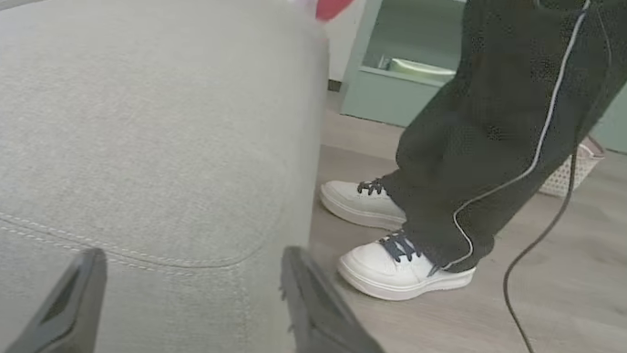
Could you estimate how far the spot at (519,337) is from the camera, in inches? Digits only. 35
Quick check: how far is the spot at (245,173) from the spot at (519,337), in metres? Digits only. 0.72
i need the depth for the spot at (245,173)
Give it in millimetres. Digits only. 379
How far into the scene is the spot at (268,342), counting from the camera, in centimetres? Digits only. 34
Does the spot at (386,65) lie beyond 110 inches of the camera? No
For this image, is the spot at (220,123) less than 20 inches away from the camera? Yes
